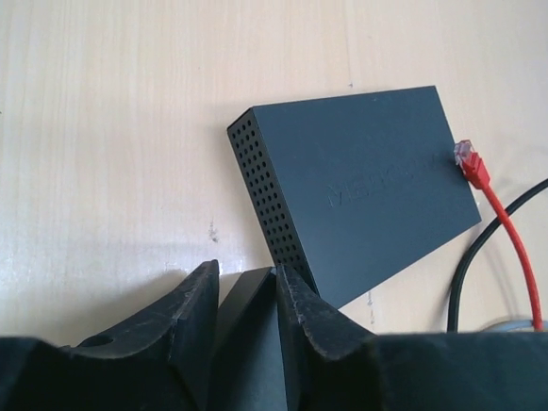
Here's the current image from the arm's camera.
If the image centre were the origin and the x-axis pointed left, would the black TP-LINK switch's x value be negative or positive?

negative

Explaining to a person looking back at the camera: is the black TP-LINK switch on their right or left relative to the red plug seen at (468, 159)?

right

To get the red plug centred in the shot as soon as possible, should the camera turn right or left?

right

